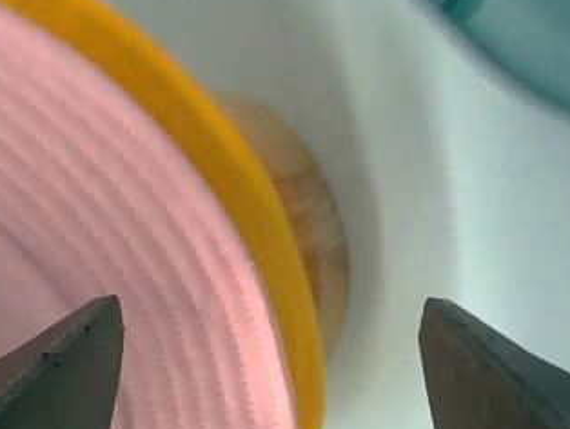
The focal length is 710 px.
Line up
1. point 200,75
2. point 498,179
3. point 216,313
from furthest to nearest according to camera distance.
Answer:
1. point 200,75
2. point 498,179
3. point 216,313

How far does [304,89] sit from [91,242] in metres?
0.14

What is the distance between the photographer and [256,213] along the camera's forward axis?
0.686ft

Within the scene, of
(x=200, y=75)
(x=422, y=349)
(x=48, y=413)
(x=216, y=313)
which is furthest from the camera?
(x=200, y=75)

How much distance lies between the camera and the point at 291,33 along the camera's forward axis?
0.982 feet

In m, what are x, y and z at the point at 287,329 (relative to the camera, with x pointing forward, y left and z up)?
(0.214, -0.001, -0.035)

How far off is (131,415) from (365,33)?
164 millimetres

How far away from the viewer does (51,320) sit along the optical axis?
19.4 cm

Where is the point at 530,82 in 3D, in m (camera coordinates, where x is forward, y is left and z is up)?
(0.153, -0.053, 0.028)

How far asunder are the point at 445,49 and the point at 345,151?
0.06 metres

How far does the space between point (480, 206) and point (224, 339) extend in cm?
10.9

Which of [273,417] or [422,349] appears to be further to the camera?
[273,417]

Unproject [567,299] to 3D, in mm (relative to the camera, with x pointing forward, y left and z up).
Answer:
(242, -96, -29)

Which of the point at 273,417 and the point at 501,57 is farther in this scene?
the point at 273,417

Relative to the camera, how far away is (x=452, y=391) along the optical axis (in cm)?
12.7

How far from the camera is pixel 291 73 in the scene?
0.30m

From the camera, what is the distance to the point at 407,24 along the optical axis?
0.26 m

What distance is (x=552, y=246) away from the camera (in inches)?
9.51

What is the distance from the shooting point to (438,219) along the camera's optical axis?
0.27 m

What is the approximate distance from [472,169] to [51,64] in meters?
0.15

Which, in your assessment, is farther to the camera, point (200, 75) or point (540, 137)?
point (200, 75)

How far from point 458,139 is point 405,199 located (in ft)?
0.11

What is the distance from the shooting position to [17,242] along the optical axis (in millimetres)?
198
